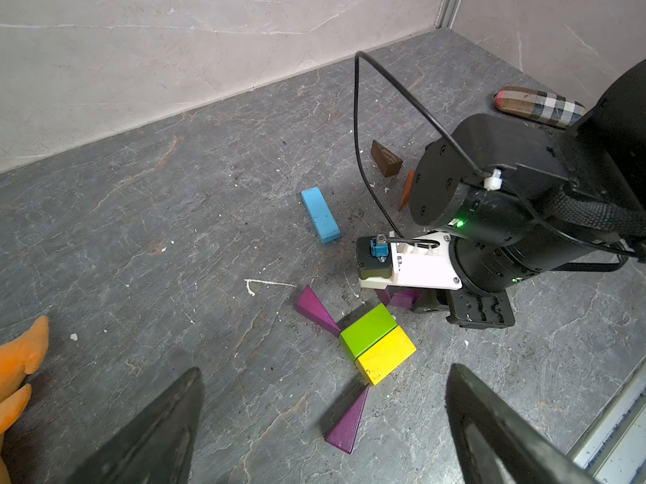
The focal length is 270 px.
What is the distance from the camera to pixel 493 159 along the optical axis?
13.6cm

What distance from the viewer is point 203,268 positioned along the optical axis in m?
0.365

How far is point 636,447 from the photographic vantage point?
283 mm

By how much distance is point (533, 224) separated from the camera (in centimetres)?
16.2

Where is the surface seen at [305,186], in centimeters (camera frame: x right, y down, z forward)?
(-2.9, -8.5, 43.5)

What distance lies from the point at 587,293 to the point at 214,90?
70.4 centimetres

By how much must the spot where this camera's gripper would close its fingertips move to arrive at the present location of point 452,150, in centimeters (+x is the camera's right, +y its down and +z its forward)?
(7.7, -9.8, 6.3)

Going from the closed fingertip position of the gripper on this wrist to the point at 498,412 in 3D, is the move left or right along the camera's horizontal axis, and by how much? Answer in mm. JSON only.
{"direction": "right", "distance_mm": 45}

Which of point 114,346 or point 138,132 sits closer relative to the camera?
point 114,346

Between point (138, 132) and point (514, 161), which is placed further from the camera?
point (138, 132)

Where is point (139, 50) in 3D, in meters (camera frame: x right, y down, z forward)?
(-0.308, -0.302, 0.443)

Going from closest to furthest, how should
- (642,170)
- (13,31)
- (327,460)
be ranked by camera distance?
(642,170) → (327,460) → (13,31)

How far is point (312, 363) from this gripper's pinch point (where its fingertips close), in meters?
0.231

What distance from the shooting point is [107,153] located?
1.503ft

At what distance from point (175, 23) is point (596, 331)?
750 millimetres

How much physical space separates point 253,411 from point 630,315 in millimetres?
478

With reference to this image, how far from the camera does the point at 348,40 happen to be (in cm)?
63.7

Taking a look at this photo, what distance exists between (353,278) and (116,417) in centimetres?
29.2

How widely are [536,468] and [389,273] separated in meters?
0.183

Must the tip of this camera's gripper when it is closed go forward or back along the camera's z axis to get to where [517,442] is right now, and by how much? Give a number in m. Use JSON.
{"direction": "back", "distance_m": 0.034}

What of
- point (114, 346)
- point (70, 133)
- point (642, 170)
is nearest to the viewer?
point (642, 170)

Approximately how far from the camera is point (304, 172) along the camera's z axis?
450 mm

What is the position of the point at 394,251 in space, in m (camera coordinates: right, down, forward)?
(0.063, 0.008, 0.238)

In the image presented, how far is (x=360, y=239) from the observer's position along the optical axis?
253 mm

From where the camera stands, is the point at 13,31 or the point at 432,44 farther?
the point at 432,44

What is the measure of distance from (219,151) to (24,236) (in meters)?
0.290

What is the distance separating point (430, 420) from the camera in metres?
0.289
